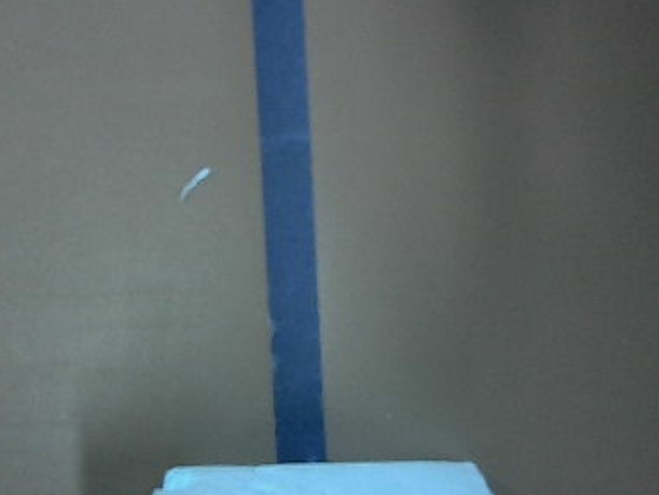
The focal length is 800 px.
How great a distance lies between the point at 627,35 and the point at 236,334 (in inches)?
3.72

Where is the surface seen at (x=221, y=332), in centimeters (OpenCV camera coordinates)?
(-2.2, 1.7, 15.7)

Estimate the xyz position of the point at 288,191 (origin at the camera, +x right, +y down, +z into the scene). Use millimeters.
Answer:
(-8, -11, 156)

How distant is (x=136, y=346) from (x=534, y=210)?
8.3 cm

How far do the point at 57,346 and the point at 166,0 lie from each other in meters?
0.071

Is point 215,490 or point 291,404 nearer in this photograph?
point 215,490

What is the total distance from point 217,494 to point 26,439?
0.159ft

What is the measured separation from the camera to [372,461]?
159 mm

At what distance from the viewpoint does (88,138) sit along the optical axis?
0.155 metres

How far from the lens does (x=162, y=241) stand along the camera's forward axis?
0.512 feet

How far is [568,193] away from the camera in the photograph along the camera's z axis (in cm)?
15.7

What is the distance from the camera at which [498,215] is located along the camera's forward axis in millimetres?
157

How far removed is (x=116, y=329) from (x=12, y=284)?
22 millimetres

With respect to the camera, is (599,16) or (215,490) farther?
(599,16)

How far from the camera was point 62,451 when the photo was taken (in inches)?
6.19

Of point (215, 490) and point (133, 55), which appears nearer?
point (215, 490)

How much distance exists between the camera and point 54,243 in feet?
0.510

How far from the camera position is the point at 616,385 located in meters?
0.159

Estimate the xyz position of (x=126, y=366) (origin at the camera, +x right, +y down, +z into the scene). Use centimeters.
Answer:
(-4.1, 2.4, 15.7)

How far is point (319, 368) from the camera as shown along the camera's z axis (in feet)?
0.517
